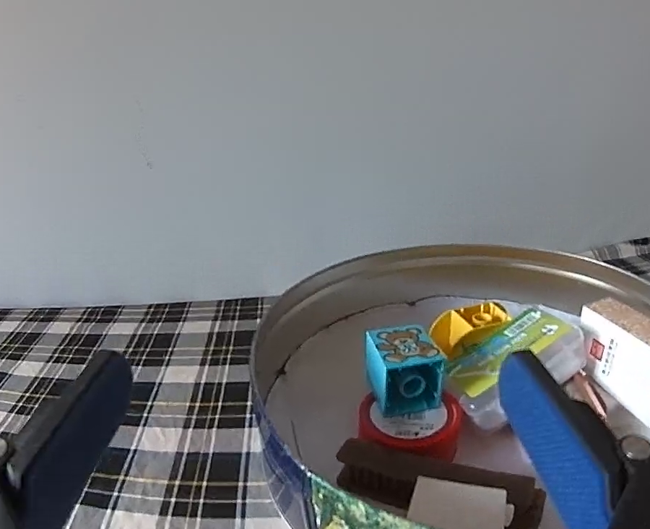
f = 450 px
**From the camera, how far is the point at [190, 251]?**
It's about 40.9 cm away.

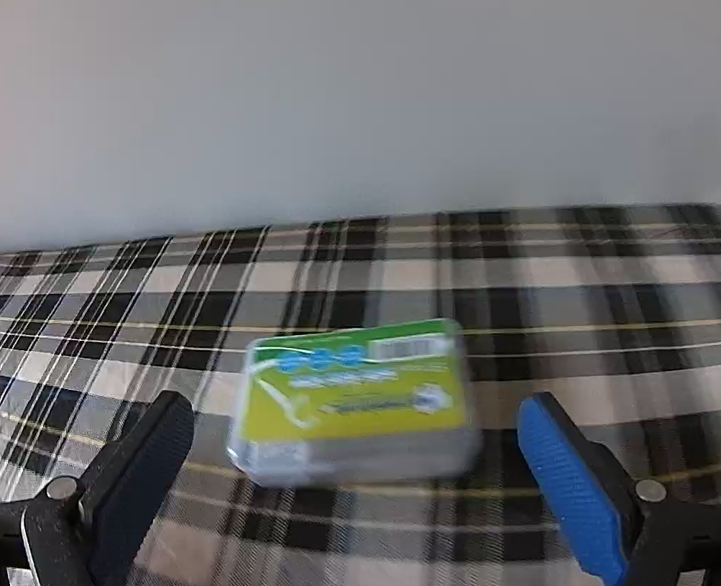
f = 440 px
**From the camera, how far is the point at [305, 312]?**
It's about 20.2 cm away.

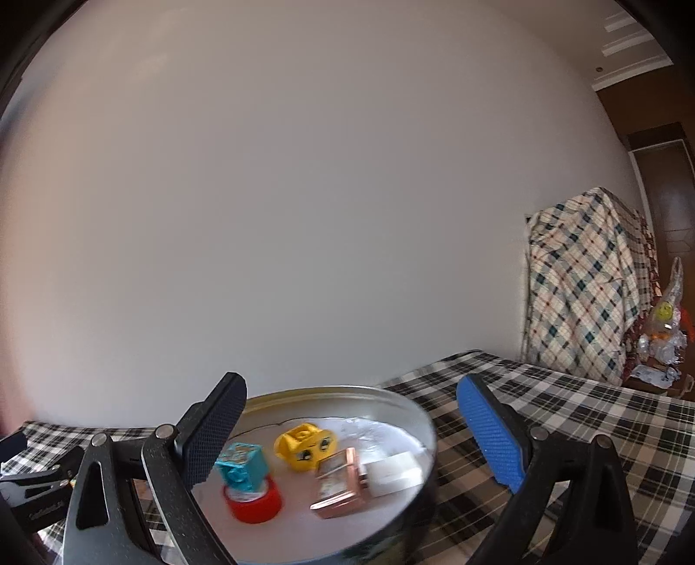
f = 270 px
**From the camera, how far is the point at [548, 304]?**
It's about 51.9 cm away.

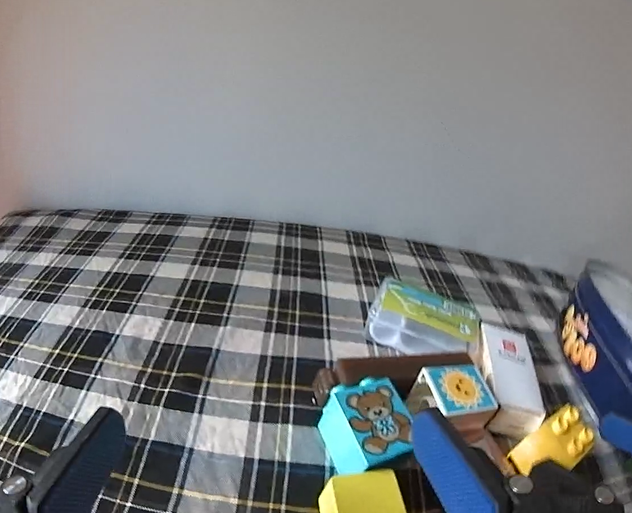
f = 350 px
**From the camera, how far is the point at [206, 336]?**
It's about 20.6 cm away.

